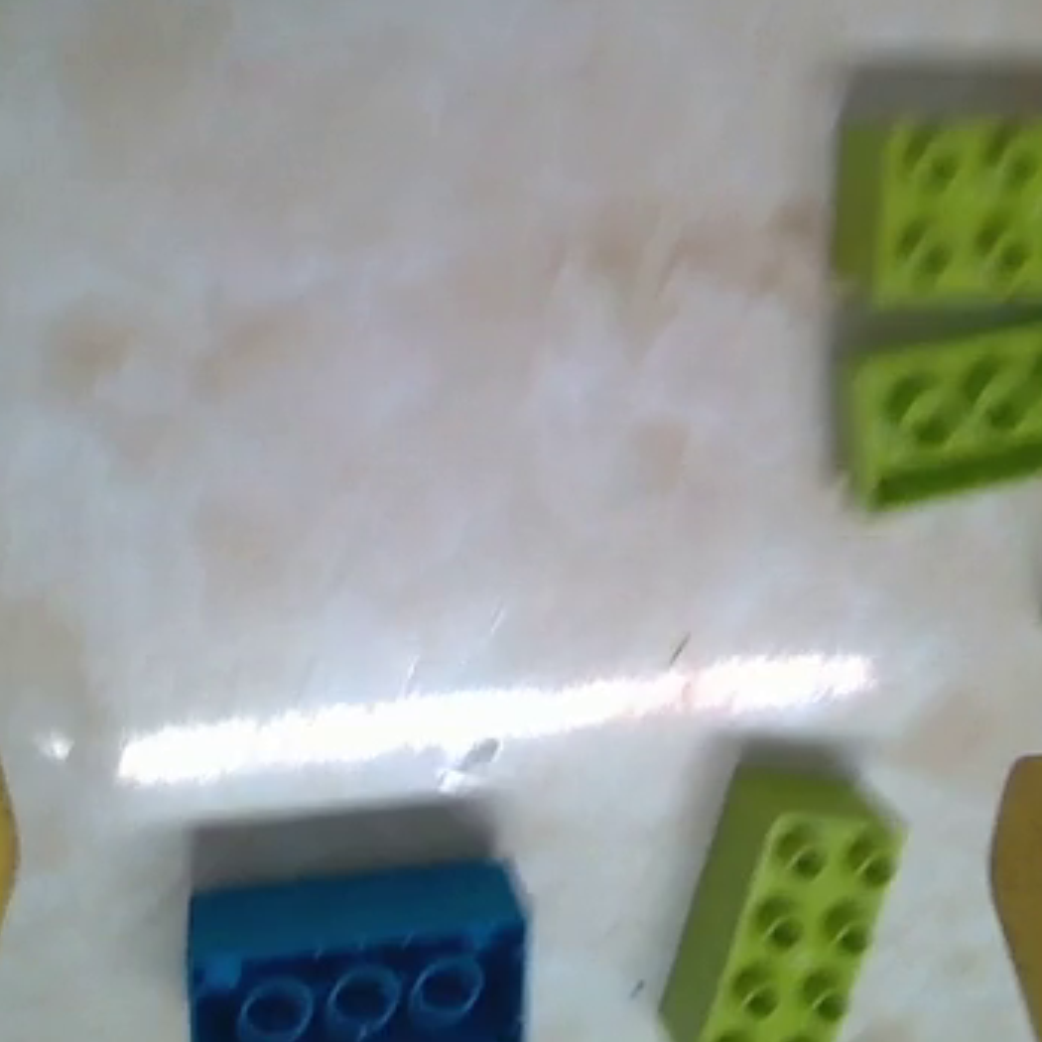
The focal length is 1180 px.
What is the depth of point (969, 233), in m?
0.21
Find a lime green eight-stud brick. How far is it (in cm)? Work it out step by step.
Pixel: (802, 858)
Edges: (690, 905), (860, 961)
Size in pixels = sqrt((860 - 690)**2 + (961 - 905)**2) = 179 px
Actual size ~ 3.6 cm
Distance = focal length * actual size / size in pixels = 1180 * 3.6 / 179 = 23.7 cm
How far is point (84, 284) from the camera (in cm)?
20.0
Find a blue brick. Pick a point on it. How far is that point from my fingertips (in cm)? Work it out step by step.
Where the fingertips would meet: at (505, 806), depth ~ 9.4 cm
Blue brick: at (346, 977), depth ~ 21.5 cm
Forward = object depth - fingertip depth = 21.5 - 9.4 = 12.1 cm
Right of the fingertips ~ -2.8 cm
Down from the fingertips ~ 7.6 cm
Straight-line distance = sqrt(forward**2 + right**2 + down**2) = sqrt(12.1**2 + (-2.8)**2 + 7.6**2) = 14.6 cm
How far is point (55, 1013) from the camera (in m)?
0.23
